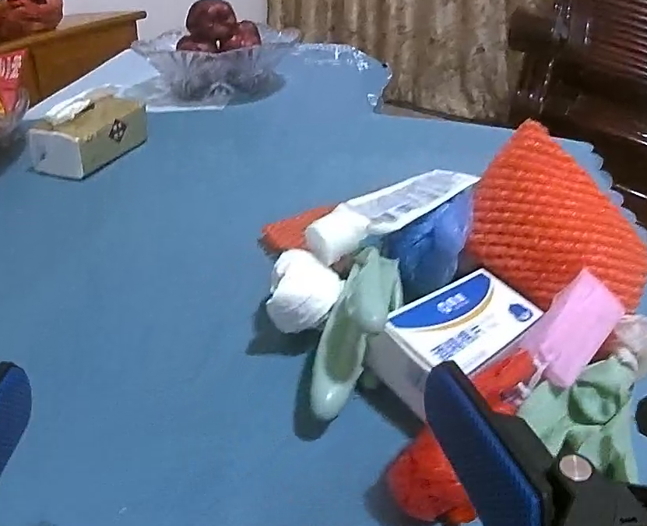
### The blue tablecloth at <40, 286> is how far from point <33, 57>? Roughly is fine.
They're about 1125 millimeters apart.

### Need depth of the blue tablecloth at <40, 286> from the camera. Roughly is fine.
It's about 315 millimeters away.

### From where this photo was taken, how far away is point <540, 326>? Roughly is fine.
Depth: 252 millimeters.

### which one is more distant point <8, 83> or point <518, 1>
Point <518, 1>.

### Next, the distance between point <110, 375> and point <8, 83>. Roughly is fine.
It comes to 507 millimeters.

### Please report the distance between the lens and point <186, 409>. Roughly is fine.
I'd say 244 millimeters.

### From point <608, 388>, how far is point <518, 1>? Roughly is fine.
Just about 2138 millimeters.

